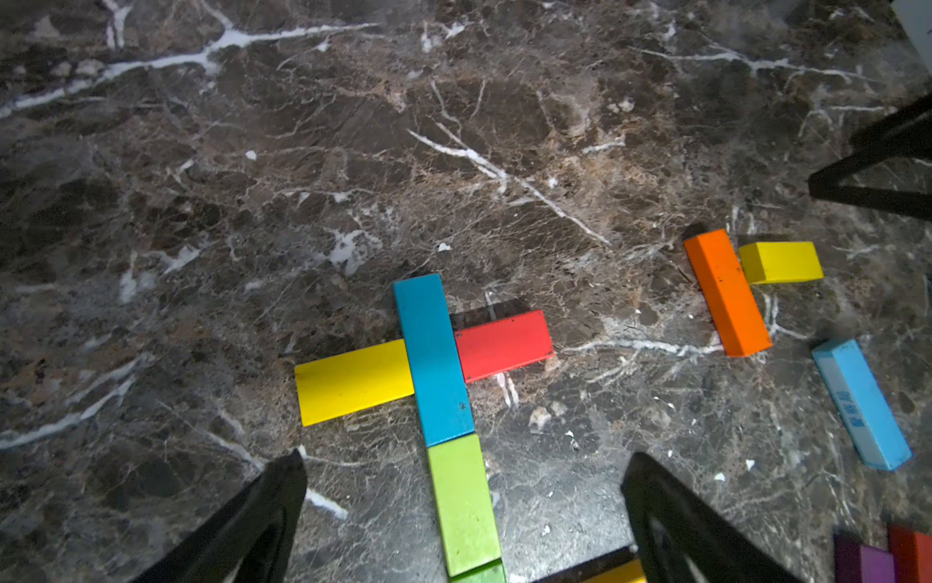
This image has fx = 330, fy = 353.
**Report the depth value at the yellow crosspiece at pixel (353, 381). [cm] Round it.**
About 18 cm from the camera.

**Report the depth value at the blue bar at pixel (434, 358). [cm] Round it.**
About 19 cm from the camera.

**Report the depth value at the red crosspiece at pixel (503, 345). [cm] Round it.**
About 20 cm from the camera.

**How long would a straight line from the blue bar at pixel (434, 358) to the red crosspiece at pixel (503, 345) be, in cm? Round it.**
It comes to 4 cm.

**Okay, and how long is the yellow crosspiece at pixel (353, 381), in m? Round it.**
I'd guess 0.06 m.

